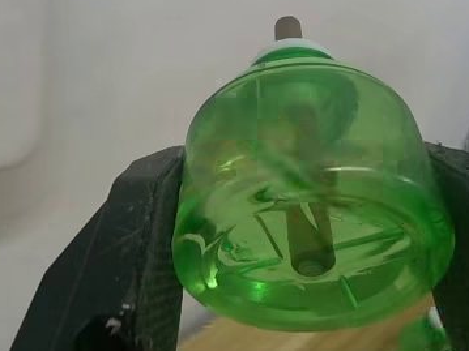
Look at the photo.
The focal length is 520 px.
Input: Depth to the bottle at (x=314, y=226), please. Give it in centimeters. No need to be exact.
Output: 8 cm
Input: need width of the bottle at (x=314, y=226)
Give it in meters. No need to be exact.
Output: 0.05 m
